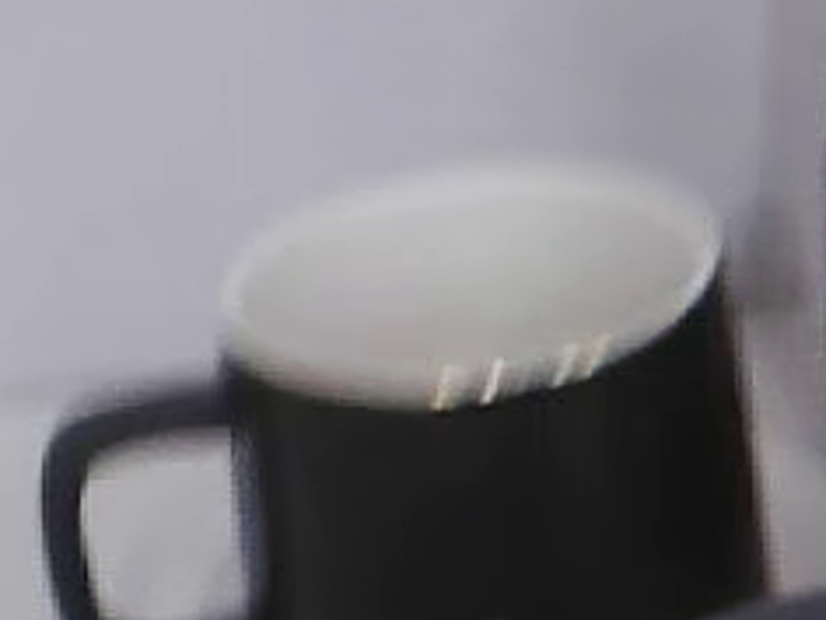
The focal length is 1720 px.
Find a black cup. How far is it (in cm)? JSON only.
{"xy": [477, 401], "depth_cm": 23.8}
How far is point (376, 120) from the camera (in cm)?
41.4
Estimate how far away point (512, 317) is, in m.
0.305
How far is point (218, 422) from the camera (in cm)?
26.6
